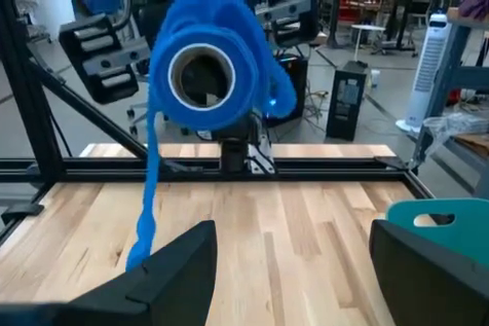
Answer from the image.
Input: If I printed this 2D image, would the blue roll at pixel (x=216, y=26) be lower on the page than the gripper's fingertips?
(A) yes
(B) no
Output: B
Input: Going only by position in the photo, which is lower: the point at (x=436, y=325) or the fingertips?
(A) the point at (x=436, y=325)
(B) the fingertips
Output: A
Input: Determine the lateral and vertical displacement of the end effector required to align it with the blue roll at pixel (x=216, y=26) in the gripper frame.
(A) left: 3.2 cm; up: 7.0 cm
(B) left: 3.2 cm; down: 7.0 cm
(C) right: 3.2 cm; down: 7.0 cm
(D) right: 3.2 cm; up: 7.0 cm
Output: A
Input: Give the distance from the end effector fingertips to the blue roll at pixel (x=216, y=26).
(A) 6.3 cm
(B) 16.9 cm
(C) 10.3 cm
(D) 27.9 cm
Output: C
